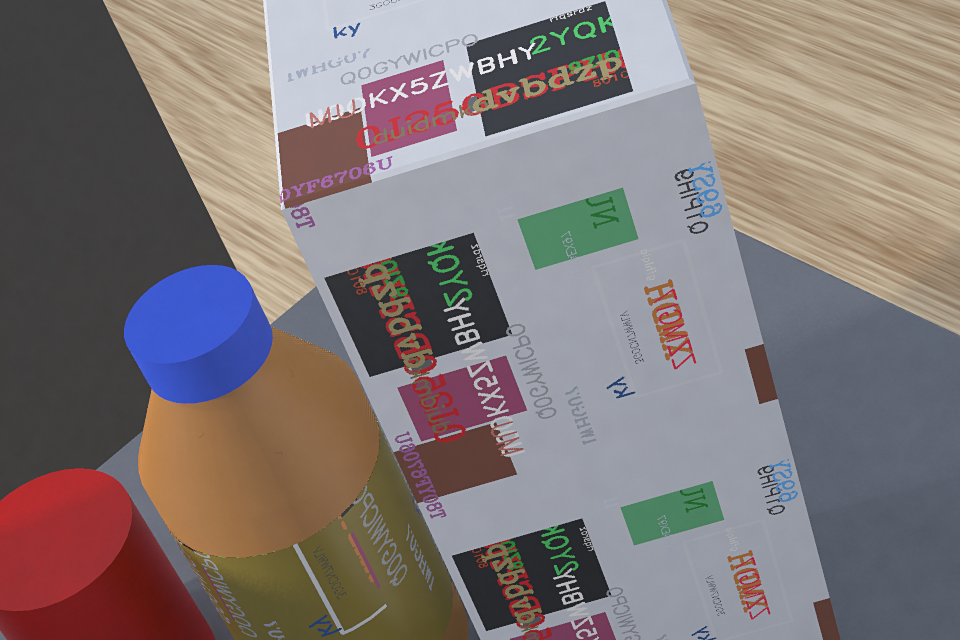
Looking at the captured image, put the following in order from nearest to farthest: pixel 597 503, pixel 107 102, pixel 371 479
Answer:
pixel 597 503
pixel 371 479
pixel 107 102

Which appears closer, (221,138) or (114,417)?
(114,417)

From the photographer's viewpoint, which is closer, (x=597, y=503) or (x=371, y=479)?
(x=597, y=503)

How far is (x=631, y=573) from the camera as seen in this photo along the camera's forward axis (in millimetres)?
415

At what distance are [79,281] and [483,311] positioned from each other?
0.647 meters

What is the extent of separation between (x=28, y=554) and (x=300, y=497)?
0.300ft

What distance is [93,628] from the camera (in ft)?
1.637

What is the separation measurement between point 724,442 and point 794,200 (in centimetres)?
115.9

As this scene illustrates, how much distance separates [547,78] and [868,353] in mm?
236

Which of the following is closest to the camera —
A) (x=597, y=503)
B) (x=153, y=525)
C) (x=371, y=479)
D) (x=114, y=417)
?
(x=597, y=503)

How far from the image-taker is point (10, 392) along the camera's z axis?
976mm

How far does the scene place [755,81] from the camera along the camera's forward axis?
5.387 ft

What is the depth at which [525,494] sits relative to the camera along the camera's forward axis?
1.296 feet

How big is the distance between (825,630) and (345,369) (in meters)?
0.124

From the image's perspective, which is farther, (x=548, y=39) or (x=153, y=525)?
(x=153, y=525)

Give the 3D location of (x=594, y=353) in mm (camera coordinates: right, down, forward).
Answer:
(21, 6, 372)

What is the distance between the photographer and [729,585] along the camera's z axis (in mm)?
422

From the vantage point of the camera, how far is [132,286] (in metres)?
1.001

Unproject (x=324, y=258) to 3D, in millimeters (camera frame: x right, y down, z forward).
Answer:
(-27, -11, 349)

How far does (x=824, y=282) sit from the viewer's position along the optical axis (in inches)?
22.75

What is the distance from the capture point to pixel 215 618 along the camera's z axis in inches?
21.74

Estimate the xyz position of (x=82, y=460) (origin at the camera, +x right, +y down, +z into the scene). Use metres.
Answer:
(-0.201, 0.071, 1.023)
